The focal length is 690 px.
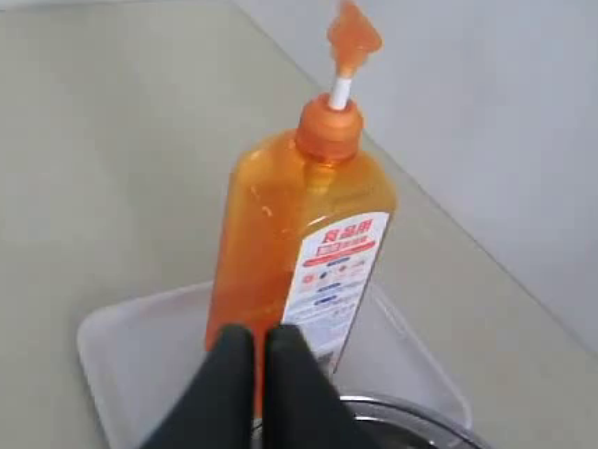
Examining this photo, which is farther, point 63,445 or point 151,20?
point 151,20

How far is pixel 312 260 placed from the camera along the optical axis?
1.327ft

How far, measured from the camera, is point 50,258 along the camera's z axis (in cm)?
58.4

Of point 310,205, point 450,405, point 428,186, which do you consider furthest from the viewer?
point 428,186

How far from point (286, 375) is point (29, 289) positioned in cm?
50.4

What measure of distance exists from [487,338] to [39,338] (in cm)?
38.0

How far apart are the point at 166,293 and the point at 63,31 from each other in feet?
1.596

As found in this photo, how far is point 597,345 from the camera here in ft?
2.057

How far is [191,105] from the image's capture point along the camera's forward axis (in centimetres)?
82.0

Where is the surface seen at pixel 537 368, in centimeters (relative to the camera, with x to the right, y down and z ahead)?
(20.5, 12.4, 61.3)

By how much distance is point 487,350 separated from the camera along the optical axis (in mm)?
617

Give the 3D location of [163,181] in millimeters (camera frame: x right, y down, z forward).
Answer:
(-138, -44, 697)

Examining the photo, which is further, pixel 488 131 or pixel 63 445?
pixel 488 131

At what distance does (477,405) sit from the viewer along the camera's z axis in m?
0.567

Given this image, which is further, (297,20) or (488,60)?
(297,20)

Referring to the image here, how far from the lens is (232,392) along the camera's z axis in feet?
0.303

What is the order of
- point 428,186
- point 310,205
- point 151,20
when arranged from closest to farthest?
point 310,205 < point 428,186 < point 151,20

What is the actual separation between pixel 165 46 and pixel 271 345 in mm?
869

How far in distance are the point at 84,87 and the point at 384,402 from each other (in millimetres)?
539

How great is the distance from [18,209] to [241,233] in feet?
0.992

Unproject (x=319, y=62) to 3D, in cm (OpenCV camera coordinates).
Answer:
(2.7, -20.8, 87.3)

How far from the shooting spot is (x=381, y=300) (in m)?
0.632

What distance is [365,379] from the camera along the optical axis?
1.841ft
